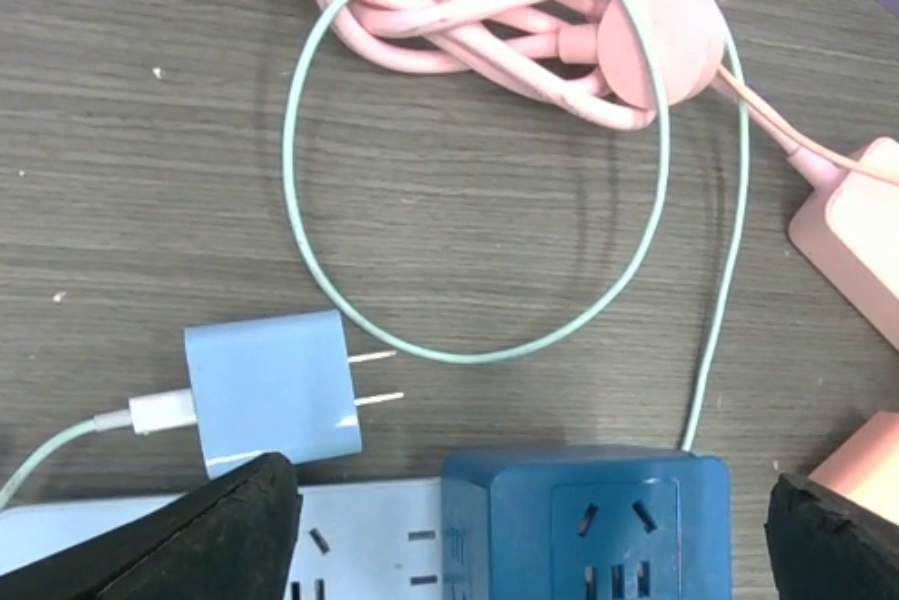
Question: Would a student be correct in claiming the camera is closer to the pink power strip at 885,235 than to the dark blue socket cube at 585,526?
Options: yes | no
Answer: no

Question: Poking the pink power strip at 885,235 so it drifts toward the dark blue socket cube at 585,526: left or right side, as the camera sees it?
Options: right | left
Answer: right

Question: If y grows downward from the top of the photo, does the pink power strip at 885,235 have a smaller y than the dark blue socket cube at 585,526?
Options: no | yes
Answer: yes

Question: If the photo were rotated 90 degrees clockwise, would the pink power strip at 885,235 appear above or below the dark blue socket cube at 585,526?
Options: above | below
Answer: below

